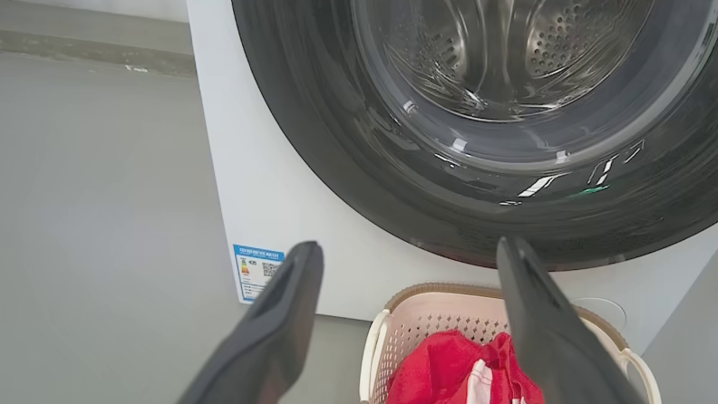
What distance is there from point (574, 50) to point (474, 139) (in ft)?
0.456

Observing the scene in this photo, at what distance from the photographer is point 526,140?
0.476 meters

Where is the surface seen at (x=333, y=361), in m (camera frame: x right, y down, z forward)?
(-0.034, 0.221, 0.619)

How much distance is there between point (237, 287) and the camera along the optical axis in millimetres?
655

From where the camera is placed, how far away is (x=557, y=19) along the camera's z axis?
419mm

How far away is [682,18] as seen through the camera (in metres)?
0.366

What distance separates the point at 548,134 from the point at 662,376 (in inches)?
18.17

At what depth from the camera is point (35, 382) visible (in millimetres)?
570

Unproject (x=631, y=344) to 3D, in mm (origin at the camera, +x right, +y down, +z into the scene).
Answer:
(382, 202, 569)

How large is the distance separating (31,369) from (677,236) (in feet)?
2.506

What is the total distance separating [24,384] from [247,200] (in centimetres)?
34.3

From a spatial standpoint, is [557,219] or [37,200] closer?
[557,219]

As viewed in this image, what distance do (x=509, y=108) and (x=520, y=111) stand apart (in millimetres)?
13

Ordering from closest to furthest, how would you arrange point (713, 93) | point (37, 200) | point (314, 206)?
point (713, 93), point (314, 206), point (37, 200)

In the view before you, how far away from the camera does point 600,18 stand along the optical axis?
1.326ft

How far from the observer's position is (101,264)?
726 mm

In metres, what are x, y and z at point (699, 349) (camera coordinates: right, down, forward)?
(0.582, 0.255, 0.672)

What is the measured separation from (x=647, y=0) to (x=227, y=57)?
0.408m

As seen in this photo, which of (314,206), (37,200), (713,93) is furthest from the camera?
(37,200)

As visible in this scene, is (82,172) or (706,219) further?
(82,172)

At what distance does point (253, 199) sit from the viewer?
555 millimetres

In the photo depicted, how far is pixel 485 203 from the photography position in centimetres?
48.1
